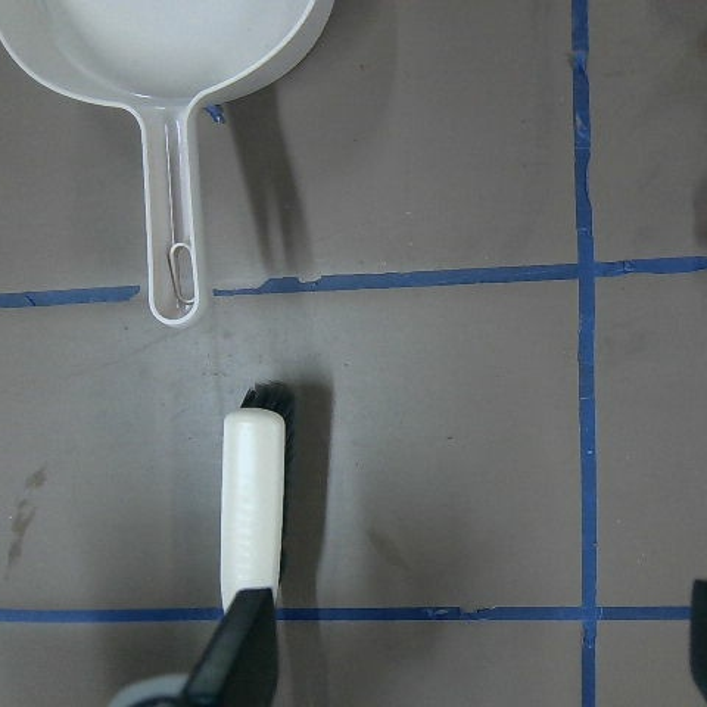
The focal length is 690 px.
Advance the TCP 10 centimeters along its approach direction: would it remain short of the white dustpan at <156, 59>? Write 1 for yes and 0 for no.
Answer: 1
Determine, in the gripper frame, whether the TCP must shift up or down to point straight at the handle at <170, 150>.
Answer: Move the gripper up.
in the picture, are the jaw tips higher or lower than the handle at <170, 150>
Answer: In the picture, the jaw tips appear lower than the handle at <170, 150>.
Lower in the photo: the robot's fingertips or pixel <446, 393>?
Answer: In the photo, the robot's fingertips appear lower than pixel <446, 393>.
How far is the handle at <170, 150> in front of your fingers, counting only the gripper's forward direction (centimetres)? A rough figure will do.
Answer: The handle at <170, 150>: 25 centimeters.
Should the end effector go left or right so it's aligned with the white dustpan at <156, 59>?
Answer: Confirmed: left.
